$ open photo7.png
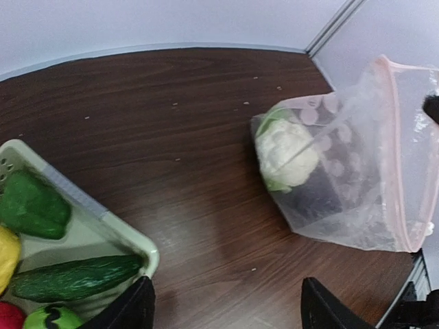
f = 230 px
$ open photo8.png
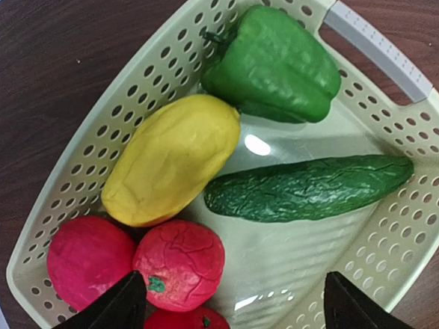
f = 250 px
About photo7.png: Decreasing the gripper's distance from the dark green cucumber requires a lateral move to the left.
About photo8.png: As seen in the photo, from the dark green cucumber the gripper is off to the left.
